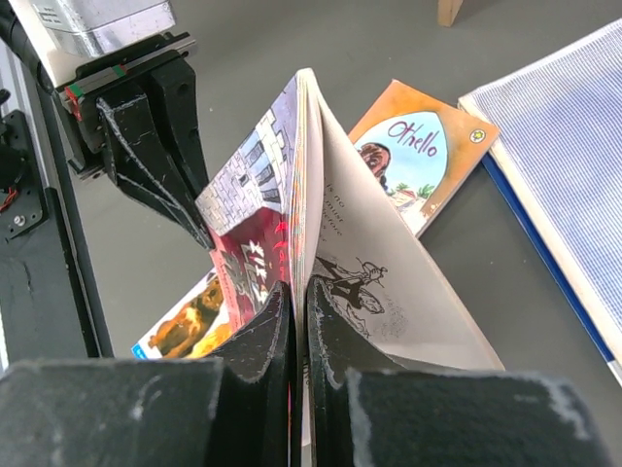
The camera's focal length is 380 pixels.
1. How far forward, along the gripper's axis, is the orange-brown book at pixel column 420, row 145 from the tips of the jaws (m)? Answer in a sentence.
The remaining forward travel before the fingers are even with the orange-brown book at pixel column 420, row 145 is 0.233 metres.
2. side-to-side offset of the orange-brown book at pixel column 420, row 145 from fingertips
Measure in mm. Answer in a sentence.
Seen from the wrist camera, the orange-brown book at pixel column 420, row 145 is offset from the fingertips by 114 millimetres right.
